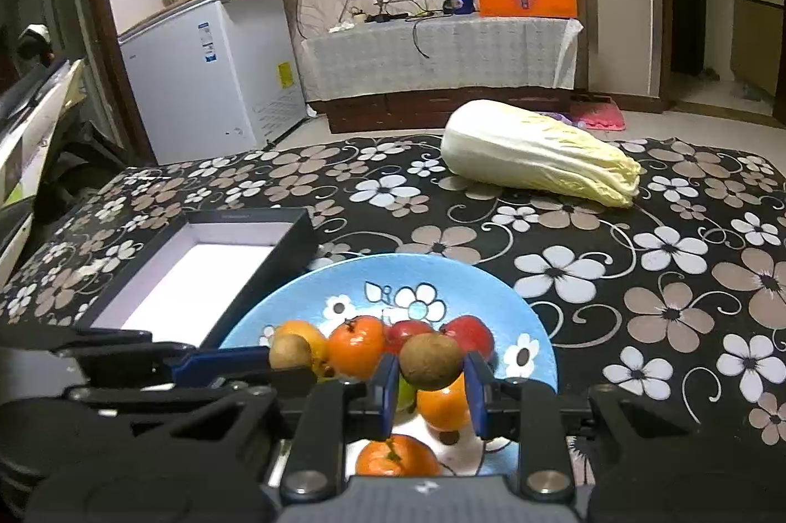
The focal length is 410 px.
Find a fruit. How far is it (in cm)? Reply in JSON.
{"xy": [401, 456], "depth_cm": 17.1}
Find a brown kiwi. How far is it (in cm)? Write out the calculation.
Location: (429, 358)
Endpoints: (431, 333), (431, 390)
Size in pixels = 390 − 333 = 57 px
True size ≈ 2.0 cm
Distance from the camera = focal length × true size / size in pixels = 410 × 2.0 / 57 = 14.4 cm
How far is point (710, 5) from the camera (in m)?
2.18
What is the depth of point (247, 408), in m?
0.08
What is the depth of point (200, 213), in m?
0.39
